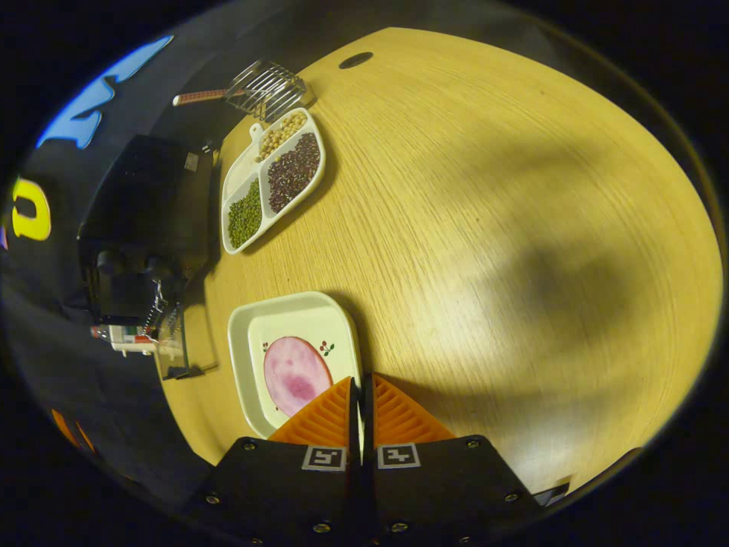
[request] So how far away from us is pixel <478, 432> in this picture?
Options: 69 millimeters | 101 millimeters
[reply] 101 millimeters
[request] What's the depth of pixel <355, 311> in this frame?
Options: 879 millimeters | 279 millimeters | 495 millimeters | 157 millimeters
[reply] 157 millimeters
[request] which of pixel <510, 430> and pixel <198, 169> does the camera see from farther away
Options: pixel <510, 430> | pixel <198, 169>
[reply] pixel <198, 169>
